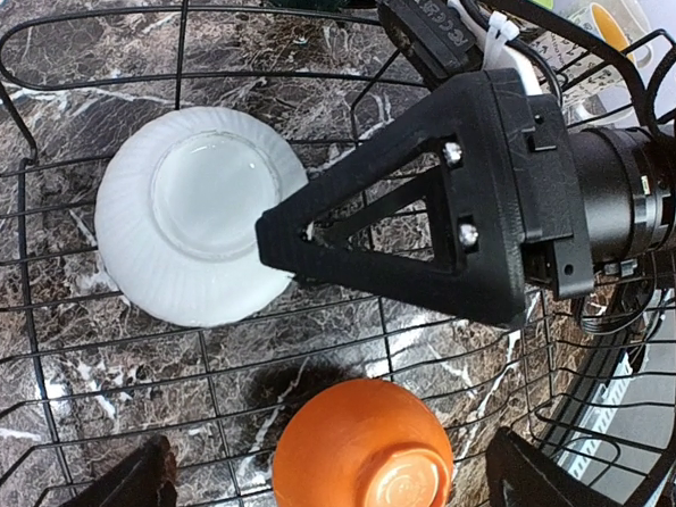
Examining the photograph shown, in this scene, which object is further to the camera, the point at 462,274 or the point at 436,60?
the point at 436,60

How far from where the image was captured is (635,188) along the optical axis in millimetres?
112

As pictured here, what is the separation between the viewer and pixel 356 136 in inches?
11.14

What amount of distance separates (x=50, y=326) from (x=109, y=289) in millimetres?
46

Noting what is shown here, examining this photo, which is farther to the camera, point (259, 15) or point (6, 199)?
point (259, 15)

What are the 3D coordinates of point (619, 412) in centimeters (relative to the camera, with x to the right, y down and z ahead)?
(37.2, 20.7, 39.1)

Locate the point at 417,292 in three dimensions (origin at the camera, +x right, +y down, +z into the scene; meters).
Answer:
(0.020, 0.010, 0.099)

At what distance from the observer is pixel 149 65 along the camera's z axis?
0.23 m

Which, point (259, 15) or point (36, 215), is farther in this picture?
point (259, 15)

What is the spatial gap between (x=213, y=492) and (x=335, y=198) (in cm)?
21.4

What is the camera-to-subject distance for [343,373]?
25.7cm

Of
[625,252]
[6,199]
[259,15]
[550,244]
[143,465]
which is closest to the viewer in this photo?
[143,465]

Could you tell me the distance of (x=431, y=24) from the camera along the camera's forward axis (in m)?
0.14

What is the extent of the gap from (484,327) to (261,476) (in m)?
0.21

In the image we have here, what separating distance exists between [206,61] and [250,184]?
0.485 ft

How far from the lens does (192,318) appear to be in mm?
157

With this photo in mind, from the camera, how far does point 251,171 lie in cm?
15.9

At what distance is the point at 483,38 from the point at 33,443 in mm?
324

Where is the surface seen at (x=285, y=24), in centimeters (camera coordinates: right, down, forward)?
(-4.0, -18.3, 27.3)

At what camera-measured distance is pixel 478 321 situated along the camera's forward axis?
0.297 feet

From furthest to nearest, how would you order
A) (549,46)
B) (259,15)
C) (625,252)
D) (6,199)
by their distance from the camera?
(549,46) → (259,15) → (6,199) → (625,252)

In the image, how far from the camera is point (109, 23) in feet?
0.71

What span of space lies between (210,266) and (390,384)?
0.410 feet
